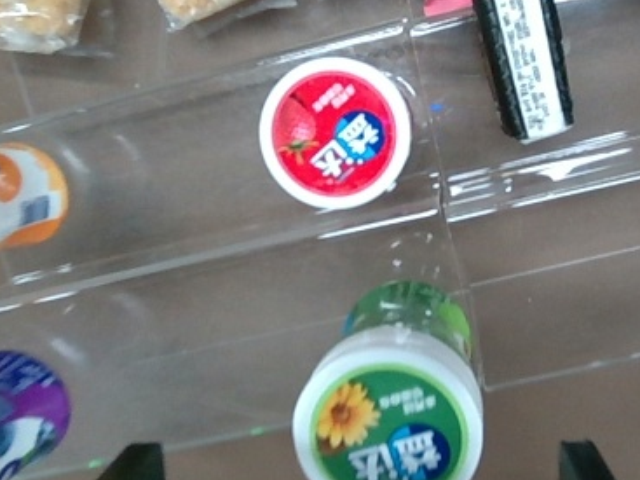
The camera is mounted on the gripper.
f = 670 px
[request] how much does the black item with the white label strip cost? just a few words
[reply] can't tell from the photo
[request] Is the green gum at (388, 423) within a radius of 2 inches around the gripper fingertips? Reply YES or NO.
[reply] YES
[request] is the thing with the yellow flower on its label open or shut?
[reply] it's shut.
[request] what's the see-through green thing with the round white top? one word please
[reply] bottle
